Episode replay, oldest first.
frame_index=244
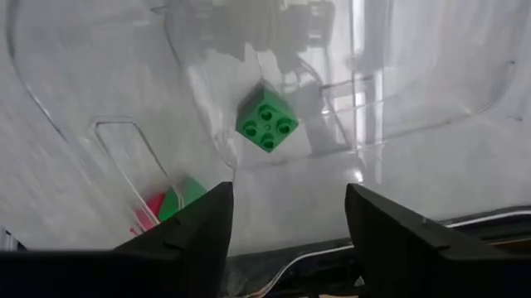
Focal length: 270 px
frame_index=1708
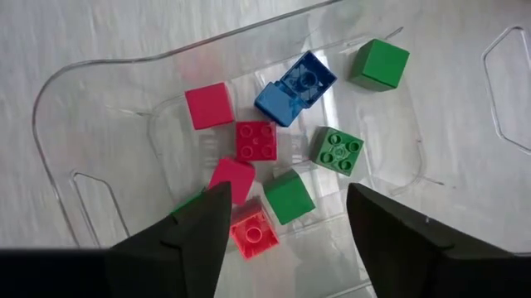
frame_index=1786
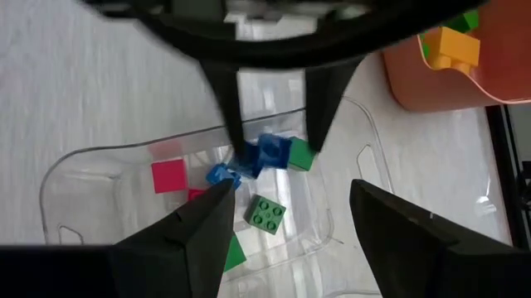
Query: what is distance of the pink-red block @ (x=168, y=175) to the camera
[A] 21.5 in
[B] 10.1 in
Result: [B]
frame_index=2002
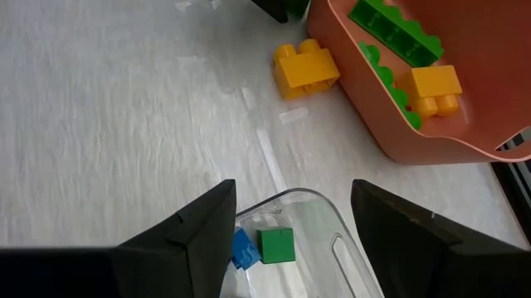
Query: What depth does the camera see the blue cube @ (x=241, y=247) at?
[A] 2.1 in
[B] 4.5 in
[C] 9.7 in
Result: [C]
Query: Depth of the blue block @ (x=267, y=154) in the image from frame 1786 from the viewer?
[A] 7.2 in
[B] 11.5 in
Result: [B]
